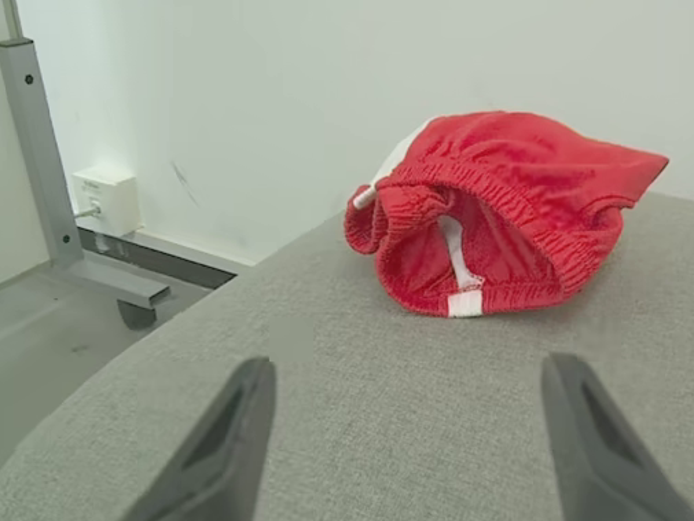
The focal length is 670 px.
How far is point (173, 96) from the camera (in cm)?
90.0
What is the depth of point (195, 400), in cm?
31.3
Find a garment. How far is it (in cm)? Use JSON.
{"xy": [499, 212], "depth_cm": 31.8}
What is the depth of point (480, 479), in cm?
26.8
